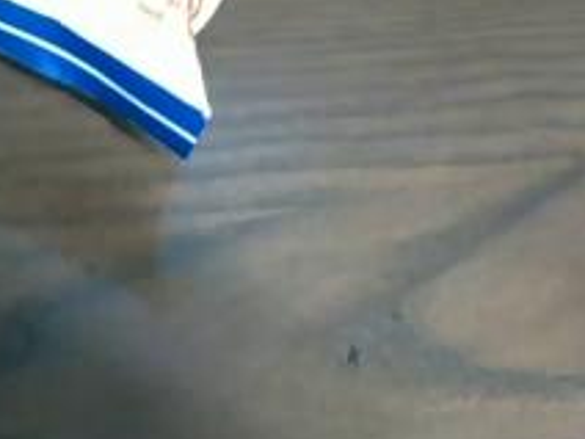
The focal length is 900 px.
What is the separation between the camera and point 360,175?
26.1cm

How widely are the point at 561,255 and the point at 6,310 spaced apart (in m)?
0.16

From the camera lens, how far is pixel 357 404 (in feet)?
0.76

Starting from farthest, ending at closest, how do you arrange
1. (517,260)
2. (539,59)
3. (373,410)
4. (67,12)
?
(539,59), (517,260), (373,410), (67,12)

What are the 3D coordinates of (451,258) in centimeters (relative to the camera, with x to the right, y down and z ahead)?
(4.6, 1.1, 25.7)

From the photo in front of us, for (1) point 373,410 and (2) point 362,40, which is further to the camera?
(2) point 362,40

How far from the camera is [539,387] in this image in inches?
9.75

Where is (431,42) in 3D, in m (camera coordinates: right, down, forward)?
(0.045, -0.057, 0.288)

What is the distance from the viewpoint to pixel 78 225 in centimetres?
23.3

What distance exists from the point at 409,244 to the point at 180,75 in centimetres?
8.7

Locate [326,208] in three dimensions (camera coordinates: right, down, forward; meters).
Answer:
(0.010, -0.003, 0.254)

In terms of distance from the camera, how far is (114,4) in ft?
0.66

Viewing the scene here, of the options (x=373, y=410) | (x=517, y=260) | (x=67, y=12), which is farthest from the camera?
(x=517, y=260)

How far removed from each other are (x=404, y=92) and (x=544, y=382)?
0.318 ft

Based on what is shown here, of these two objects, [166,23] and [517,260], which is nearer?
[166,23]

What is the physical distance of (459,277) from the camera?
25.5 centimetres

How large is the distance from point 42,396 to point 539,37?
19.6cm

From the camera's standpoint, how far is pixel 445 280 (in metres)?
0.25

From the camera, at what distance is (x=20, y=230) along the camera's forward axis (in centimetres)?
22.9

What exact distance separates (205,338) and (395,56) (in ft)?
0.36

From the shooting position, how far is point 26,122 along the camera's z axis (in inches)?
9.47

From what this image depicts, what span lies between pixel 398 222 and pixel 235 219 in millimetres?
48

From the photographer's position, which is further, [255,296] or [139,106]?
[255,296]
